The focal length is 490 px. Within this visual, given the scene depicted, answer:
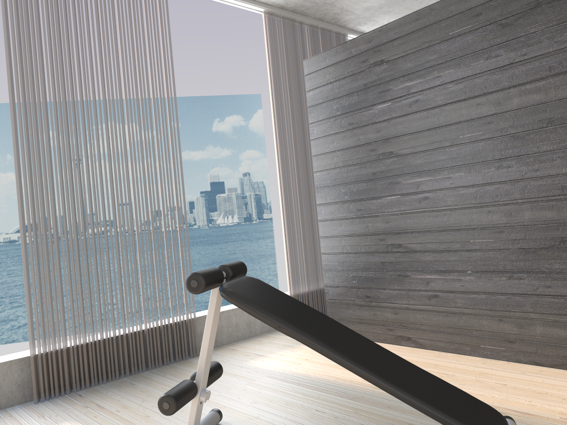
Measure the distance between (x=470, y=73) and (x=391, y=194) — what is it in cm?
89

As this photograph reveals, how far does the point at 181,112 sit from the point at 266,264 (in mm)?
11556

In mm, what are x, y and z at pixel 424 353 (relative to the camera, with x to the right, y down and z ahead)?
(888, 884, 3081)

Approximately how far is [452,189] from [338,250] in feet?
3.34

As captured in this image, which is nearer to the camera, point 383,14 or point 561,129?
point 561,129

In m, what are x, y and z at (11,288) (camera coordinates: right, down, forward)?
(-16.57, 4.60, 29.91)

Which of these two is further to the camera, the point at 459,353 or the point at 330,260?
the point at 330,260

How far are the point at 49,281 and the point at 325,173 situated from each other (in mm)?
2015

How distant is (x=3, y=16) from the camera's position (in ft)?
9.32

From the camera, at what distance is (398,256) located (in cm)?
327

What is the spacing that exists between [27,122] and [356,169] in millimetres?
2134

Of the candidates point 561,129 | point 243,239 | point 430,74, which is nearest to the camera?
point 561,129

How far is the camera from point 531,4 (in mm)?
2575

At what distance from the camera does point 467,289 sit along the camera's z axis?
2.93m

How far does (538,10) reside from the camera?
255 centimetres

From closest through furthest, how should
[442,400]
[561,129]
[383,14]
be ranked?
[442,400], [561,129], [383,14]

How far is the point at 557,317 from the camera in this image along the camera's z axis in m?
2.57

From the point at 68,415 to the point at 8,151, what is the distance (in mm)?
32154

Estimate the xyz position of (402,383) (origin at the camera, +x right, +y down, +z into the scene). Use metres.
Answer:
(0.41, 0.59, 1.69)

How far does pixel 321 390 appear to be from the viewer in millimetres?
2580

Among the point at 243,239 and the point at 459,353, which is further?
the point at 243,239

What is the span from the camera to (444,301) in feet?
9.98

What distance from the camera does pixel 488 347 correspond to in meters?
2.85
